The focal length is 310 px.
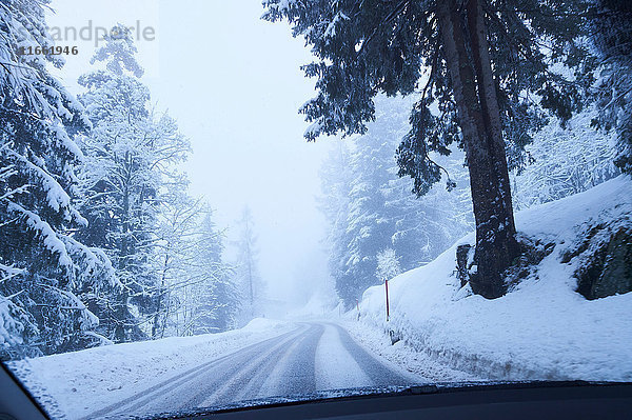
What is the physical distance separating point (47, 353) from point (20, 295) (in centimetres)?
281

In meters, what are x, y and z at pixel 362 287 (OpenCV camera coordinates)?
(4.36, 7.25, 28.38)

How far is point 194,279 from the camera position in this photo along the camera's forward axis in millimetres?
16906

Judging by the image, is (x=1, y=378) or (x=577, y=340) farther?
(x=577, y=340)

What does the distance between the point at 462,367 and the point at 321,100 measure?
6842mm

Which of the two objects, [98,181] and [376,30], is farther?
[98,181]

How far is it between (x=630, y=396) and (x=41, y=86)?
434 inches

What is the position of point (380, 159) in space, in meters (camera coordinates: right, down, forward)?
(5.50, -4.29, 25.89)

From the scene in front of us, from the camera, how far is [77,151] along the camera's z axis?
7789 mm

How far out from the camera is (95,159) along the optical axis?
12453 millimetres

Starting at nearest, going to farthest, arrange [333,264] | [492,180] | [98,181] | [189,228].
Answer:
[492,180] < [98,181] < [189,228] < [333,264]

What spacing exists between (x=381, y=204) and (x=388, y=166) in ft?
10.7

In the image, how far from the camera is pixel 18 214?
21.8 feet

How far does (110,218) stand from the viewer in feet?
42.3

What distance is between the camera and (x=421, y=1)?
7.44m

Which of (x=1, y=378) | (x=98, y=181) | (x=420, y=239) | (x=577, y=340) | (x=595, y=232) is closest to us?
(x=1, y=378)

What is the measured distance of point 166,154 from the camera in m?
15.0

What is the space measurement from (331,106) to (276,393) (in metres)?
6.83

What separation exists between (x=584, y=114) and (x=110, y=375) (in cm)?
2124

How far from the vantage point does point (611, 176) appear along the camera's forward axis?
15.8 meters

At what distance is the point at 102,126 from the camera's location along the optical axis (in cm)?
1291

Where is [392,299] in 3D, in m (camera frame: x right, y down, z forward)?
(2.96, 3.47, 11.81)

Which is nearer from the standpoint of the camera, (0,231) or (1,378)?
(1,378)
